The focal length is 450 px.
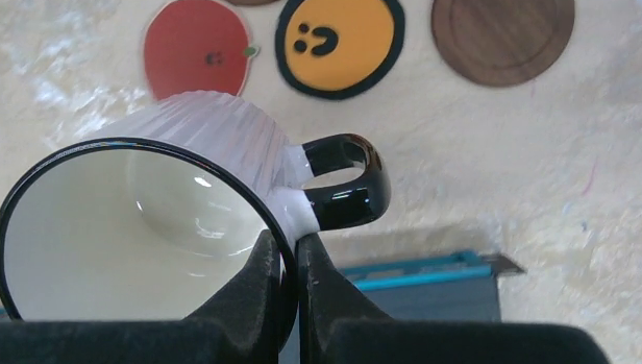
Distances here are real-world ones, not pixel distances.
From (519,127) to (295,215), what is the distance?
237 mm

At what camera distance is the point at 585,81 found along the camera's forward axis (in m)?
0.310

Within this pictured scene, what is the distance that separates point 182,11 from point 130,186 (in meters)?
0.188

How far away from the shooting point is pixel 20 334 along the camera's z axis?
0.032 meters

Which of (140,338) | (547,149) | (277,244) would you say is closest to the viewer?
(140,338)

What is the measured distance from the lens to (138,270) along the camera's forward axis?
168 mm

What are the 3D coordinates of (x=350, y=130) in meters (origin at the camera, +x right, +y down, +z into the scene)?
(0.020, -0.035, 0.318)

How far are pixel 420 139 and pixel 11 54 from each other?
0.998ft

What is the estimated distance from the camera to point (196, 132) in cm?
12.9

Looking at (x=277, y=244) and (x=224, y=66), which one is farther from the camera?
(x=224, y=66)

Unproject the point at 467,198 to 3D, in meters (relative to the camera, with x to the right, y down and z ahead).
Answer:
(0.101, 0.012, 0.319)

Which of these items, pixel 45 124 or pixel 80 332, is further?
pixel 45 124

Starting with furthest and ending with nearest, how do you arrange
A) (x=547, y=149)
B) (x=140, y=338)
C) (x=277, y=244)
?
1. (x=547, y=149)
2. (x=277, y=244)
3. (x=140, y=338)

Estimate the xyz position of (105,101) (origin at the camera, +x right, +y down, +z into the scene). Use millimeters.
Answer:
(-158, -59, 323)

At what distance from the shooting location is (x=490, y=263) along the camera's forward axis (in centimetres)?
30.1

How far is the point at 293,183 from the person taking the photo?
5.97 inches

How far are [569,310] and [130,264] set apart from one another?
0.978 feet

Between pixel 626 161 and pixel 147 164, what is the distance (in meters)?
0.307

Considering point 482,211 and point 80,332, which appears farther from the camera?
point 482,211

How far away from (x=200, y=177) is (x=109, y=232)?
3.9 cm

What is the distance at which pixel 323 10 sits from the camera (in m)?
0.310

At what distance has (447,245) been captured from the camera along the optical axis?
1.060ft

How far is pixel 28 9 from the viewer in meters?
0.319
